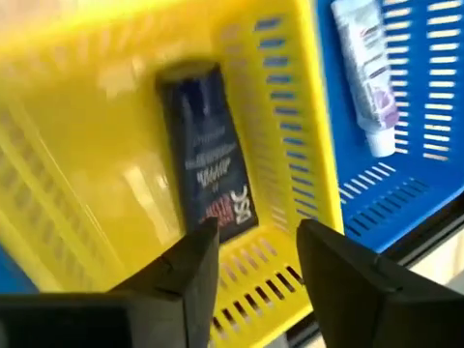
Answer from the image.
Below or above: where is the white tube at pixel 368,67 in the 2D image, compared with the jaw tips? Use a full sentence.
The white tube at pixel 368,67 appears above the jaw tips in the 2D image.
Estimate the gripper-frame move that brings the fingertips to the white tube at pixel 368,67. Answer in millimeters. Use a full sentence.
The fingertips will meet the white tube at pixel 368,67 after a gripper-frame move of 68 millimeters right, 51 millimeters up and 92 millimeters forward.
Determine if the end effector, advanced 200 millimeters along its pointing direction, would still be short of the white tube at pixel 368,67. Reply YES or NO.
NO
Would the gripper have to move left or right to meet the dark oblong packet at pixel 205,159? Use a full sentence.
In the photo, the dark oblong packet at pixel 205,159 is found to the left of the gripper.
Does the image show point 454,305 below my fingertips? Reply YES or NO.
YES.
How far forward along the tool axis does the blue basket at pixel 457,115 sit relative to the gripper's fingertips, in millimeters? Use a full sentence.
Projected onto the approach axis, the distance from the fingertips to the blue basket at pixel 457,115 comes to 80 millimeters.
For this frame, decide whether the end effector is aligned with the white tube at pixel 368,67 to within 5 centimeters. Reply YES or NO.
NO
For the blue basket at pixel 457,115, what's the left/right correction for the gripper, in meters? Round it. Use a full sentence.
Centering the tool tip on the blue basket at pixel 457,115 calls for a sideways translation of 0.12 meters right.
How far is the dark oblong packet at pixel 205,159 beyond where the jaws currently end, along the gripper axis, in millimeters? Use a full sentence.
Measured along the approach axis, the fingertips are short of the dark oblong packet at pixel 205,159 by 47 millimeters.
